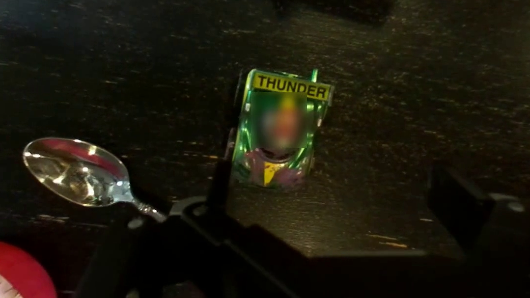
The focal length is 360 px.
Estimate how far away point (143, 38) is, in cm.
25.2
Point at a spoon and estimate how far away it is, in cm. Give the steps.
Pixel: (77, 172)
Endpoints: (85, 205), (107, 150)
Span in pixels = √((107 - 85)² + (205 - 150)²) = 59 px
Real span ≈ 4.1 cm
Distance from the camera = focal length · real span / span in pixels = 360 · 4.1 / 59 = 25.0 cm
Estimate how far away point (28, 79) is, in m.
0.25
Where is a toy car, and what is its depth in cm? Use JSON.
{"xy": [275, 168], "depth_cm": 23.5}
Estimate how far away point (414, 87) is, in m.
0.27
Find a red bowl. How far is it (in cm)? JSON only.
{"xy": [21, 266], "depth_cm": 23.9}
